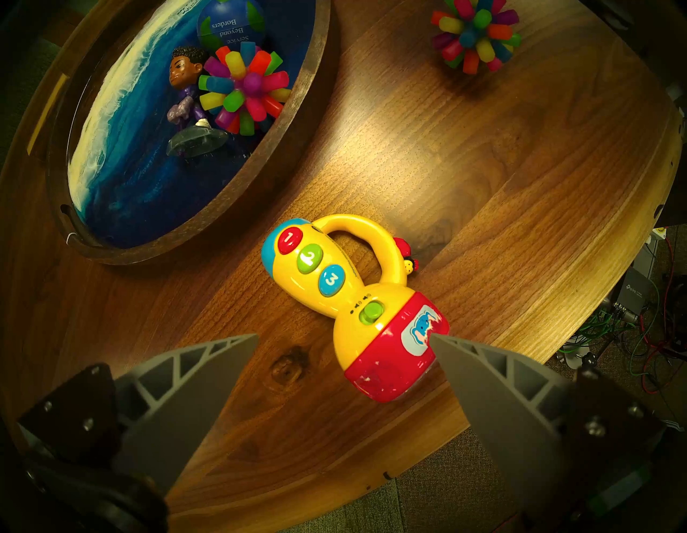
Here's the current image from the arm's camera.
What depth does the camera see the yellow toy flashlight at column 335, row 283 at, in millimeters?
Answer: The yellow toy flashlight at column 335, row 283 sits about 173 mm away.
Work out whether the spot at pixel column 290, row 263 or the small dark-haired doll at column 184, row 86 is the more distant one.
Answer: Probably the small dark-haired doll at column 184, row 86.
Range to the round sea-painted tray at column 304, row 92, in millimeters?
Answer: Estimated at 187 mm.
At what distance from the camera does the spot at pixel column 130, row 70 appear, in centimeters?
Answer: 26.3 cm from the camera.
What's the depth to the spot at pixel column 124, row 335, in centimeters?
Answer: 28.0 cm.
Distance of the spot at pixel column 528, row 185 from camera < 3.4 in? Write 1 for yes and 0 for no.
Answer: 0
